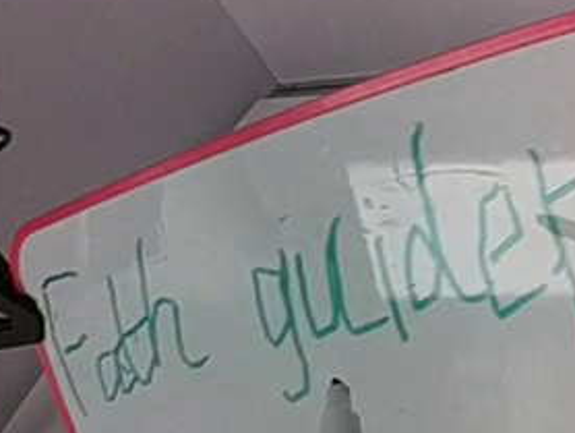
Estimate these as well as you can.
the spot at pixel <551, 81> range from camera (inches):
8
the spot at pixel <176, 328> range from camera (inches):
11
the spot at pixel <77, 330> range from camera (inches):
12
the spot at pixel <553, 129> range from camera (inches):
7
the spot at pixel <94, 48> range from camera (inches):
31
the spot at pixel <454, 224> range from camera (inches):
8
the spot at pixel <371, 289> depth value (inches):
9
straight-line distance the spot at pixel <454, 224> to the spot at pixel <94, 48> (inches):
26
